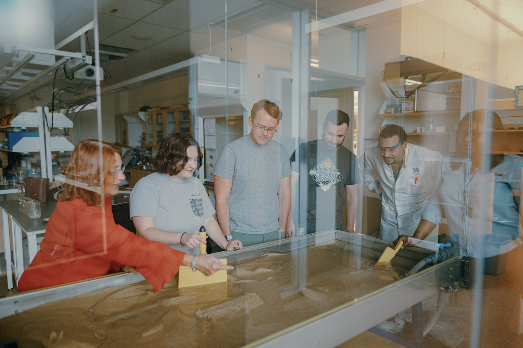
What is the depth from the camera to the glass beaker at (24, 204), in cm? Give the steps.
Edge pixels: (25, 196), (25, 214)
True size parallel to the image plane ≈ 11.1 cm
Size in the image = 214 − 196 = 18 px
Focal length ≈ 340 px
Distance = focal length × true size ÷ size in the image = 340 × 11.1 ÷ 18 = 209.7 cm
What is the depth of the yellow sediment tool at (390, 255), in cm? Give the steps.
Edge pixels: (400, 241), (381, 268)
True size parallel to the image plane ≈ 13.9 cm
Size in the image = √((400 − 381)² + (268 − 241)²) = 33 px
Distance = focal length × true size ÷ size in the image = 340 × 13.9 ÷ 33 = 143.2 cm
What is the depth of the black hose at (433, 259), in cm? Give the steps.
Edge pixels: (407, 273), (459, 249)
True size parallel to the image plane ≈ 23.9 cm
Size in the image = √((459 − 407)² + (273 − 249)²) = 57 px
Distance = focal length × true size ÷ size in the image = 340 × 23.9 ÷ 57 = 142.6 cm
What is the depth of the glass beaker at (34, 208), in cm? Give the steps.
Edge pixels: (33, 199), (33, 218)
True size parallel to the image plane ≈ 11.9 cm
Size in the image = 218 − 199 = 19 px
Distance = focal length × true size ÷ size in the image = 340 × 11.9 ÷ 19 = 212.9 cm
